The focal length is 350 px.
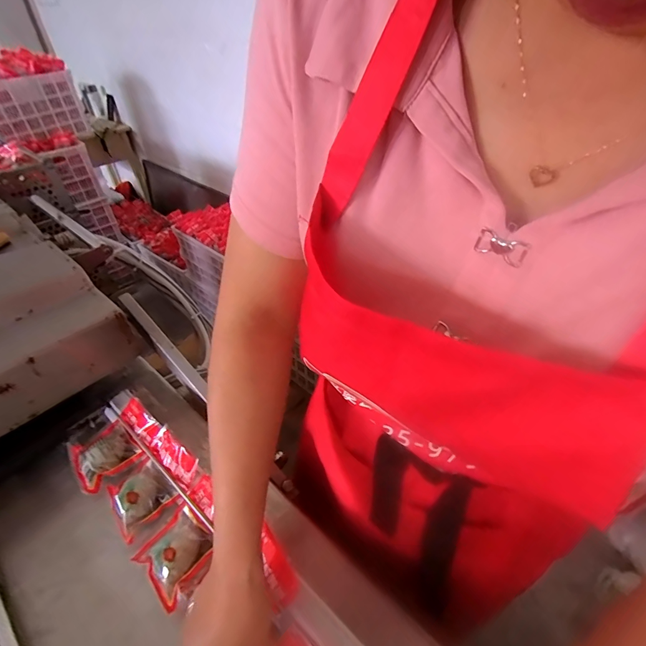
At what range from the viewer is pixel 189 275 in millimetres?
1779

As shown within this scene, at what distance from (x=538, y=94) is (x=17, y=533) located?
68.0 cm

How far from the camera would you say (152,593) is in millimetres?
391

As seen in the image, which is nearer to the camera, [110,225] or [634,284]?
[634,284]

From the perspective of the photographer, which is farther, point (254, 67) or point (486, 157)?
point (254, 67)

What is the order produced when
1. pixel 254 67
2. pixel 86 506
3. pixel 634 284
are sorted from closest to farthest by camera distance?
pixel 634 284, pixel 254 67, pixel 86 506

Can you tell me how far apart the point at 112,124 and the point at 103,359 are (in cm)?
225.9

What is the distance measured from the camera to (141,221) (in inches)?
84.82

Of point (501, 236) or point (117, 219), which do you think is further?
point (117, 219)

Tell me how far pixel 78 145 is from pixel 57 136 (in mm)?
96

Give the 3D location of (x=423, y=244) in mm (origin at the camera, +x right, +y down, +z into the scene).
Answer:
(55, -43, 188)

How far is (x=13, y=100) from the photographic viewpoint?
4.975ft

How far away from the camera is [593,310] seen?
143mm

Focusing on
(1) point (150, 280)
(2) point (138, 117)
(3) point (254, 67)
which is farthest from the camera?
(2) point (138, 117)

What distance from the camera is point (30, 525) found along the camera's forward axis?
45.3 cm

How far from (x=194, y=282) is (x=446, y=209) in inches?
73.01

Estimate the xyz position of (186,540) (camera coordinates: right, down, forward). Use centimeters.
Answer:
(-15.6, 24.9, 39.6)

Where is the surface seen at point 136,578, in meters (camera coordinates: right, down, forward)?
(-0.216, 0.297, 0.401)

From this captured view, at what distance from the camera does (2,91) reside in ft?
4.793

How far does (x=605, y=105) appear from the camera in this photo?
5.30 inches

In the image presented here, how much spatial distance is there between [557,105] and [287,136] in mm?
138

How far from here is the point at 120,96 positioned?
7.277ft

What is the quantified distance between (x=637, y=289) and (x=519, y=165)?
7.3 cm
